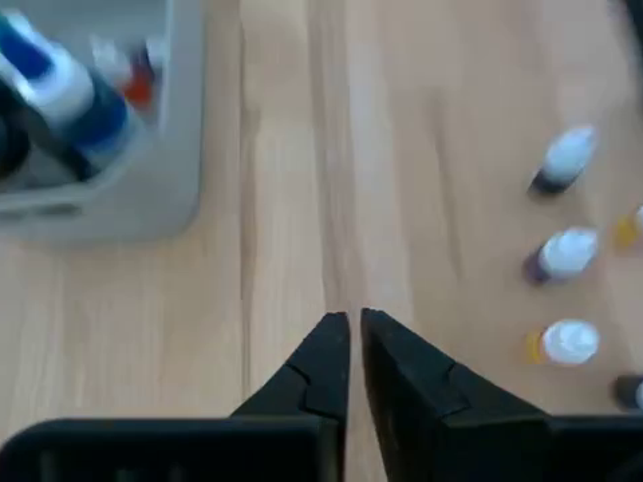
Query: Estimate how far from the lens the spot at pixel (16, 422) is. Use centimetres.
Result: 23.5 centimetres
Query: How far off is the spot at pixel (500, 335) from the spot at pixel (397, 59) (centimetres)?
Result: 17.0 centimetres
Query: Where along the depth axis is the spot at pixel (176, 222), counting from the camera (centimetres)?
Result: 24.2 centimetres
Query: the spot at pixel (397, 59) further from lens than the spot at pixel (271, 346)
Yes or no?
Result: yes
Query: what is distance of the spot at pixel (40, 322) to the camera
Use centimetres.
Result: 25.1 centimetres
